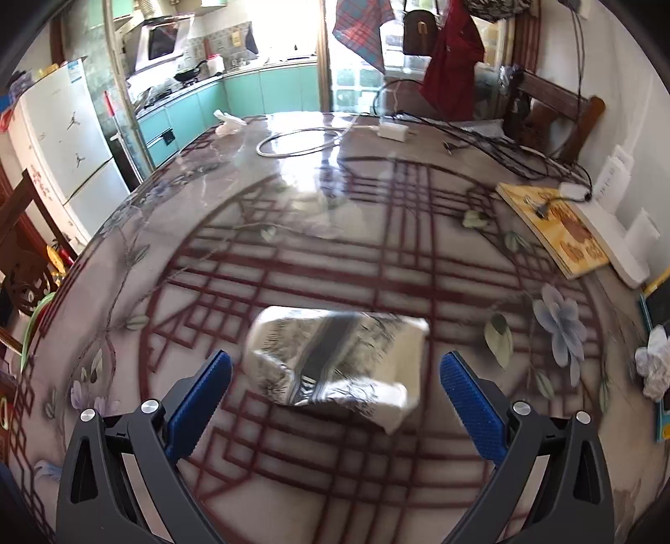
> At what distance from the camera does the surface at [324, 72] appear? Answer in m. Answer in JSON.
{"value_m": 0.74}
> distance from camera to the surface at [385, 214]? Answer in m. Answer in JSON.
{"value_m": 0.24}
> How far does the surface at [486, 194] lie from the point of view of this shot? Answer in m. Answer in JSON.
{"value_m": 0.27}
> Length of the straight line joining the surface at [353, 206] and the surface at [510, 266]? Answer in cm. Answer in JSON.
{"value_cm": 16}
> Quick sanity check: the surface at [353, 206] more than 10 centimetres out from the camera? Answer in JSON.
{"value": true}
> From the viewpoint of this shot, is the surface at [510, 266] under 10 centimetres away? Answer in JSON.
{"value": false}
